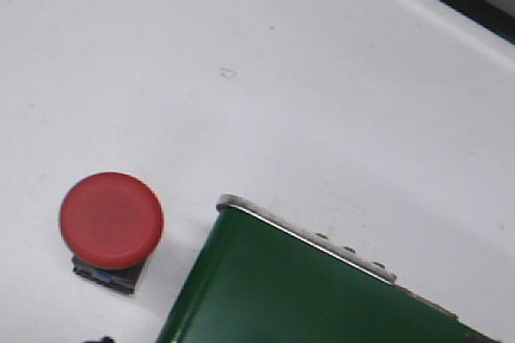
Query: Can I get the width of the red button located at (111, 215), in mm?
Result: approx. 38 mm
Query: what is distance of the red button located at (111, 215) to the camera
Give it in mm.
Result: approx. 226 mm
